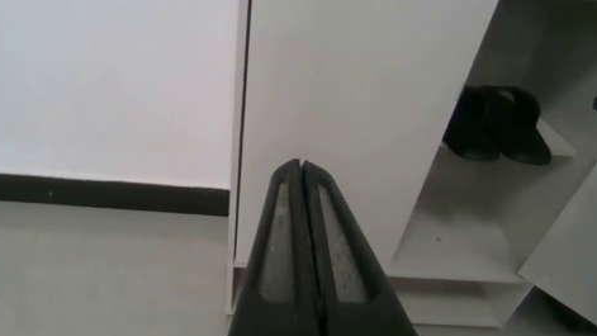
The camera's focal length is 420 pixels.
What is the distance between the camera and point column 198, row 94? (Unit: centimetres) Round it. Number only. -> 65
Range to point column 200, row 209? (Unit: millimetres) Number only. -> 746
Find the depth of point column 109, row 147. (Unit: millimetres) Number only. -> 679
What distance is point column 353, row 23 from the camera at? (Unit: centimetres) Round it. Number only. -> 38
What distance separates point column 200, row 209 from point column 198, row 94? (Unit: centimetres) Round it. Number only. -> 22
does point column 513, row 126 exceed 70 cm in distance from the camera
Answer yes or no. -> no
